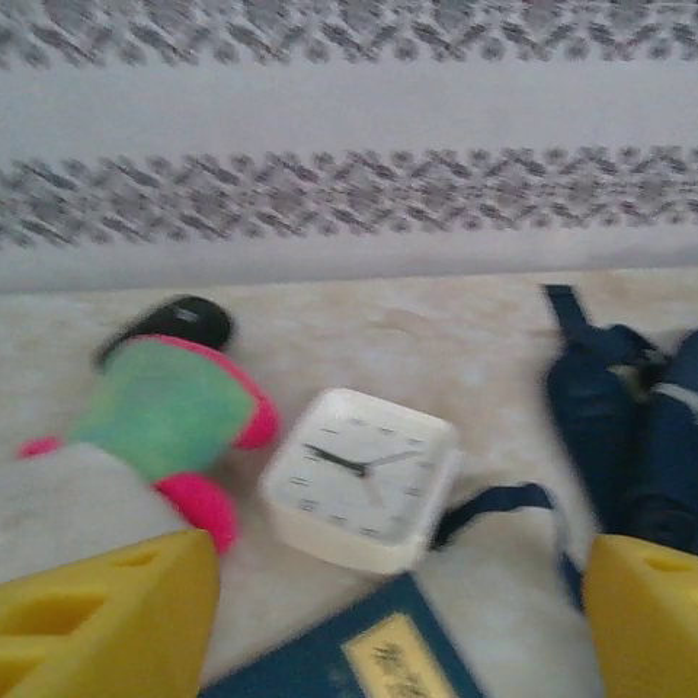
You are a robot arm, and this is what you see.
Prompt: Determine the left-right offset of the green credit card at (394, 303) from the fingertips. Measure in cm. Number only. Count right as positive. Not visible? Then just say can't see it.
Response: can't see it

